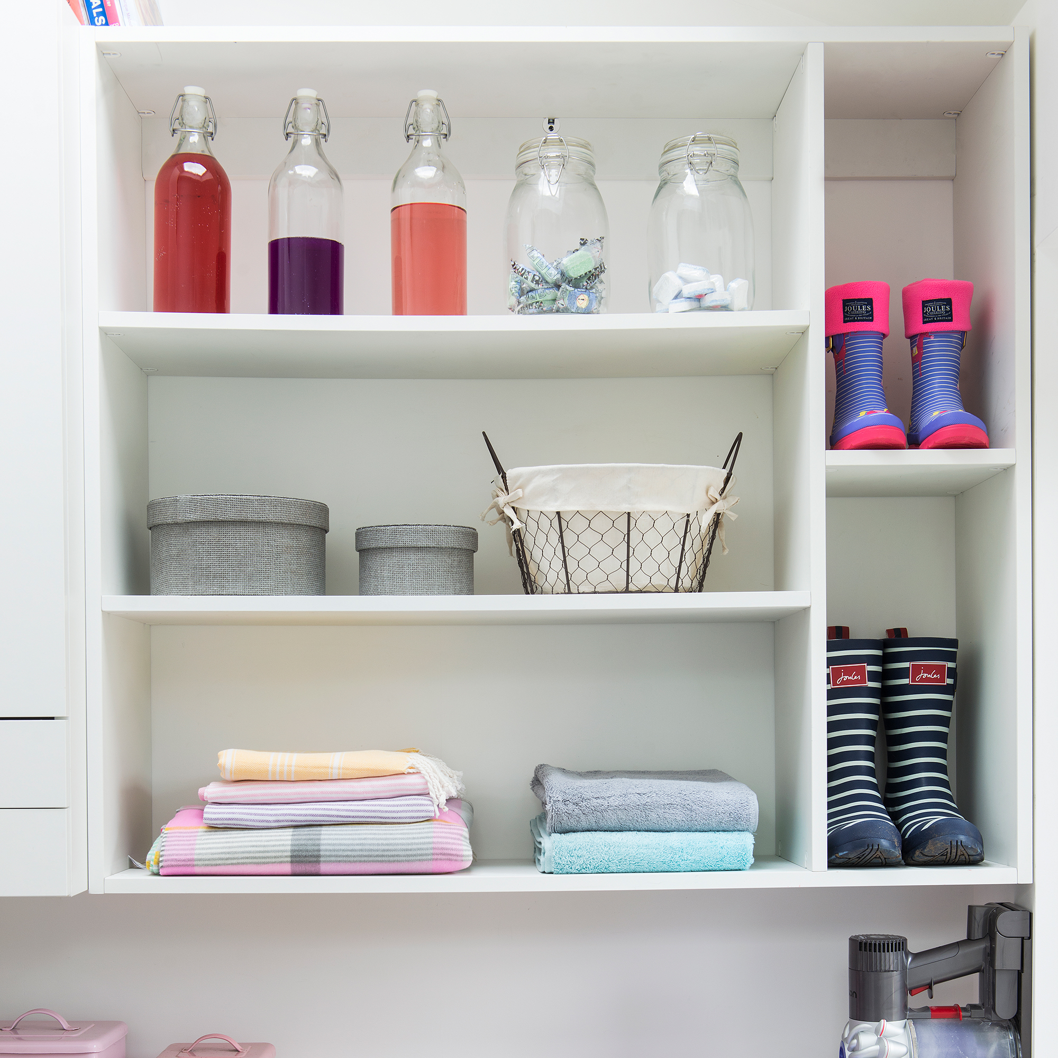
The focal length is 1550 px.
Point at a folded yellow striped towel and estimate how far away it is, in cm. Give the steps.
Location: (341, 768)
Edge pixels: (217, 759), (460, 774)
Apparent size = √((460 - 217)² + (774 - 759)²) = 243 px
Physical size ≈ 32.2 cm
Distance = focal length · physical size / apparent size = 1550 · 32.2 / 243 = 205.4 cm
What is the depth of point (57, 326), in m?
1.98
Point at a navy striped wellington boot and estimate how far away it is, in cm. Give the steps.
Location: (854, 756)
Edge pixels: (845, 627), (860, 864)
Apparent size = √((860 - 845)² + (864 - 627)²) = 237 px
Physical size ≈ 32.4 cm
Distance = focal length · physical size / apparent size = 1550 · 32.4 / 237 = 211.9 cm
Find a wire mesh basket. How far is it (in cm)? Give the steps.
Location: (613, 523)
Edge pixels: (493, 523), (734, 515)
Apparent size = √((734 - 493)² + (523 - 515)²) = 241 px
Physical size ≈ 32.0 cm
Distance = focal length · physical size / apparent size = 1550 · 32.0 / 241 = 205.8 cm
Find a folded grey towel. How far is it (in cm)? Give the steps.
Location: (644, 800)
Edge pixels: (536, 795), (756, 806)
Apparent size = √((756 - 536)² + (806 - 795)²) = 220 px
Physical size ≈ 29.0 cm
Distance = focal length · physical size / apparent size = 1550 · 29.0 / 220 = 204.3 cm
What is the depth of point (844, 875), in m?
2.02
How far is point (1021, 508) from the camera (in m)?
2.04
